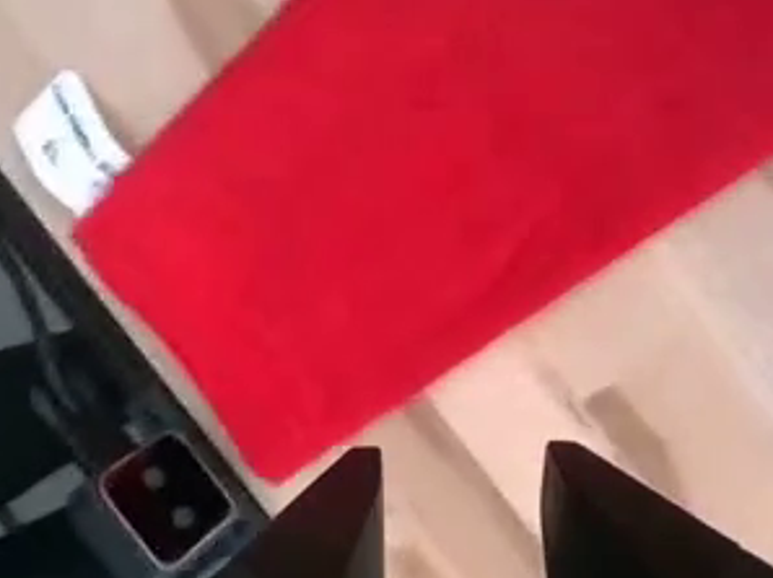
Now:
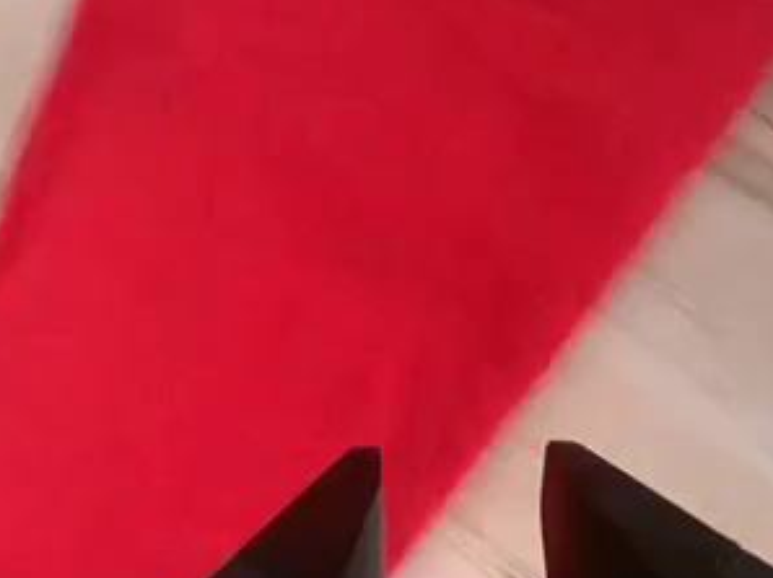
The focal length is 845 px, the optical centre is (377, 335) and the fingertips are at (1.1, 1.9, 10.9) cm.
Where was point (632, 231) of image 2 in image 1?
[709, 186]
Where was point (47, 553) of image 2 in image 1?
[219, 287]
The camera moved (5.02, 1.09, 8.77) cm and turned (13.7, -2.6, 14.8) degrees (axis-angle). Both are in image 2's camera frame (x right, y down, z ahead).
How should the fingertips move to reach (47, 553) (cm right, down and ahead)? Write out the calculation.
Match in image 1: (219, 287)
Lens distortion: small
Without the rotation = (219, 287) rotated by (-13.7, 2.6, -14.8) degrees = (275, 526)
Disparity in x = 275 − 47 = 228 px
Pixels from centre = 275 − 377 = -102 px
Depth = (focal length × move right − pixels from centre × move ahead) ÷ disparity = (845 × 5.02 − (-102) × 8.77) ÷ 228 = (4241.9 − (-894.54)) ÷ 228 = 5136.44 ÷ 228 = 22.5 cm
Right of the camera = (x − centre x) × depth ÷ focal length = (47 − 377) × 22.5 ÷ 845 = -8.8 cm
Down from the camera = (y − centre y) × depth ÷ focal length = (553 − 335) × 22.5 ÷ 845 = 5.8 cm
From the fingertips = (right, down, depth) − fingertips = (-8.8, 5.8, 22.5) − (1.1, 1.9, 10.9) = (-9.9, 3.9, 11.6) cm
Is that point where the fingertips would close? no
